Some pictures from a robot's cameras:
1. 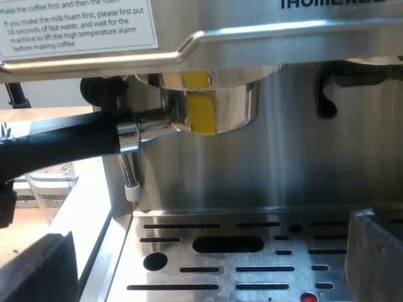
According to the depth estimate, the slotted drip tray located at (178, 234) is 0.331m from the camera.
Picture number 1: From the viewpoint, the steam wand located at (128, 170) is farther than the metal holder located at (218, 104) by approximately 0.106m.
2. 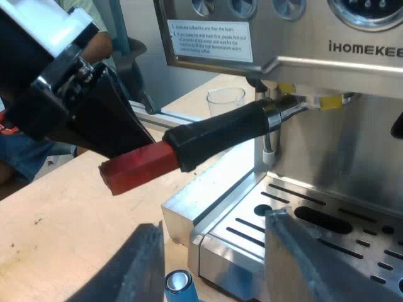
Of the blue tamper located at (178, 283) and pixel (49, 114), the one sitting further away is the blue tamper located at (178, 283).
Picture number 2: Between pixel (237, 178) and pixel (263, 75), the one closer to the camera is pixel (263, 75).
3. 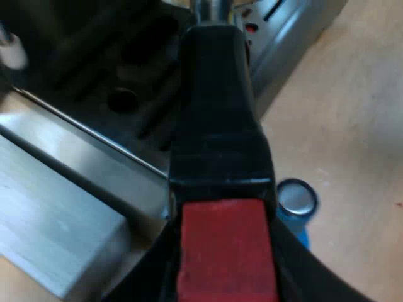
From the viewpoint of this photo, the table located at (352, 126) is 0.321m away.
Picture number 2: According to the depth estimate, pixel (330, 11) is 0.201m from the camera.
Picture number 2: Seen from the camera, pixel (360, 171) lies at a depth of 0.369m.
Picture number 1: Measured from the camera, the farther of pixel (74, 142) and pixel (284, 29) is pixel (74, 142).
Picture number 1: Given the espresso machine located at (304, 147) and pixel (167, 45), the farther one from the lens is the espresso machine located at (304, 147).
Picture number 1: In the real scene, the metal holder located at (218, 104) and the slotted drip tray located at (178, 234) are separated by 0.147m, point to point.
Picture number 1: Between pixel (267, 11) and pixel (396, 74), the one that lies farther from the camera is pixel (396, 74).
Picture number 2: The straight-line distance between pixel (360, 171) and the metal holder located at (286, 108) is 0.114m.
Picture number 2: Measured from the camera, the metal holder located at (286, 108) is 0.310m away.
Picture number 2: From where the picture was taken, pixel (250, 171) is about 0.467m away.
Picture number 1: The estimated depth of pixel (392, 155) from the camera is 0.315m.
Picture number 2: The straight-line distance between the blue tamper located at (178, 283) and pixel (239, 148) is 0.235m.
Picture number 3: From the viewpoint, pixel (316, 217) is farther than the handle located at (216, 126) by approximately 0.169m.
